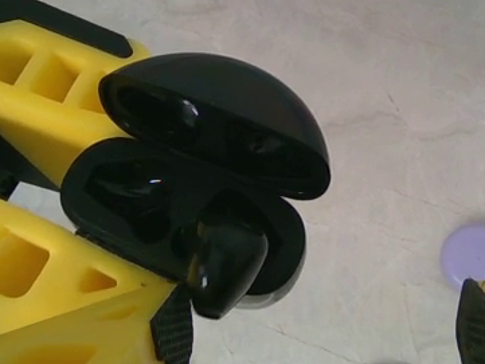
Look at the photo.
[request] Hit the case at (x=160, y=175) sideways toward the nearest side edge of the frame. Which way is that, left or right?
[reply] left
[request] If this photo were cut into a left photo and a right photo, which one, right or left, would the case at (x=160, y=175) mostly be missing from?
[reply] right
